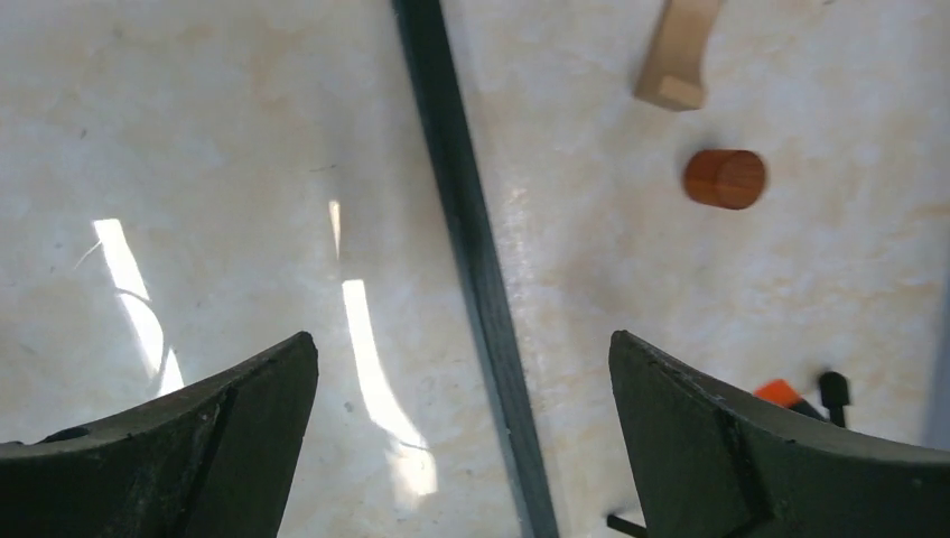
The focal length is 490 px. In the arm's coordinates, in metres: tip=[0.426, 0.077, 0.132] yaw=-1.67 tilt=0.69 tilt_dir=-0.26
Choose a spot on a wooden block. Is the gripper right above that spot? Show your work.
Wooden block: at (671, 89)
Where the gripper would land: (437, 271)
Error right in the picture ≈ 0.109 m
Error up in the picture ≈ 0.091 m
Picture right, in the arm's axes = (cos(yaw), sin(yaw)) = (cos(-1.67), sin(-1.67)) = (-0.099, -0.995)
Picture up, in the arm's axes = (-sin(yaw), cos(yaw)) = (0.995, -0.099)
Move = error right · picture right + error up · picture up = 0.109 · (-0.099, -0.995) + 0.091 · (0.995, -0.099) = (0.080, -0.117) m
Goal = tip + move = (0.426, 0.077) + (0.080, -0.117) = (0.506, -0.040) m
Distance to move = √(0.080² + (-0.117)²) = 0.142 m
Lined up (within 0.02 m)? 0.142 ≥ 0.02, so no
